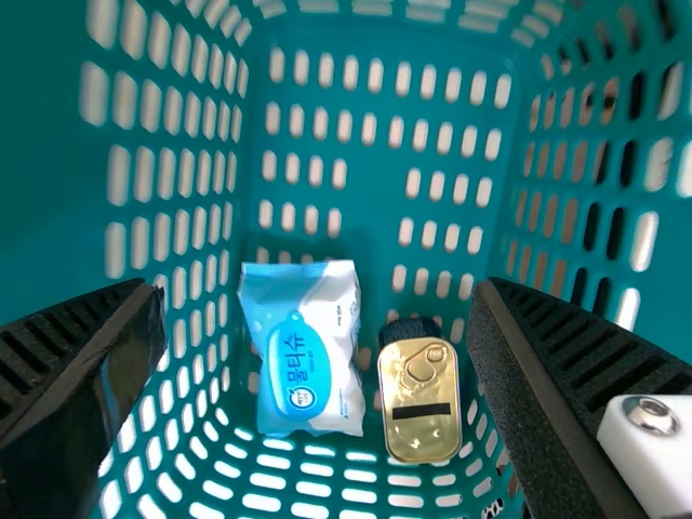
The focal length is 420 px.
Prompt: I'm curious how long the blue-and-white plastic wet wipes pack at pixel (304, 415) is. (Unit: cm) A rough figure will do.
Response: 12 cm.

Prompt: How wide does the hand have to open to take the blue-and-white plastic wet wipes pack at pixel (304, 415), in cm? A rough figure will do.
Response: 7 cm.

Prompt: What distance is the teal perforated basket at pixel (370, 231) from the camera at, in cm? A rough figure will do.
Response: 33 cm.

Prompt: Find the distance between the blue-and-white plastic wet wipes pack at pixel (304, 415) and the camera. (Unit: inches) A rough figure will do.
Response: 12 in.

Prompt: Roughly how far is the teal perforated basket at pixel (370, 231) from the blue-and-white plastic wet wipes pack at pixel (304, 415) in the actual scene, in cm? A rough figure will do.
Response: 14 cm.

